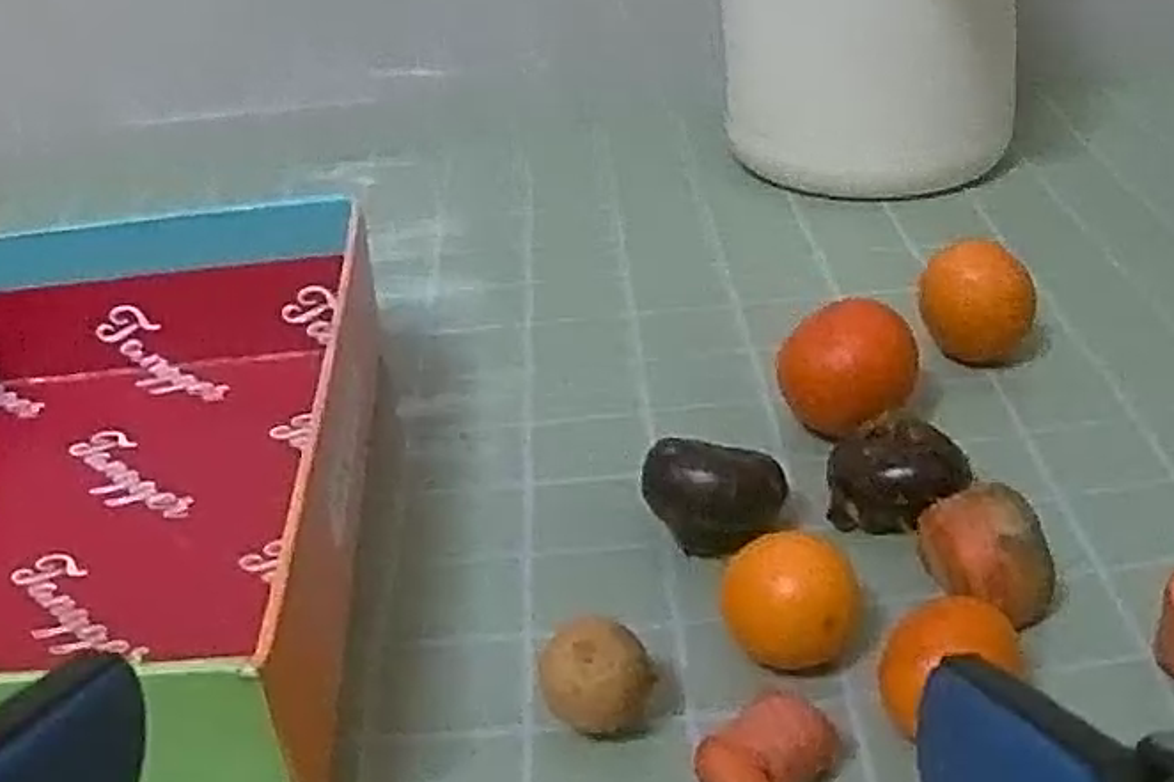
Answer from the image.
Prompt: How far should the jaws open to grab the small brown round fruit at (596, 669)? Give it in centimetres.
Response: 2.4 centimetres.

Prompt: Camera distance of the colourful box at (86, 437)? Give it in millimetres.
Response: 411 millimetres.

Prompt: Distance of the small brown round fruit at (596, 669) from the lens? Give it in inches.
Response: 10.7 inches.

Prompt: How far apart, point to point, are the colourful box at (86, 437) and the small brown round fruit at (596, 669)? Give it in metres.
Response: 0.216 metres.

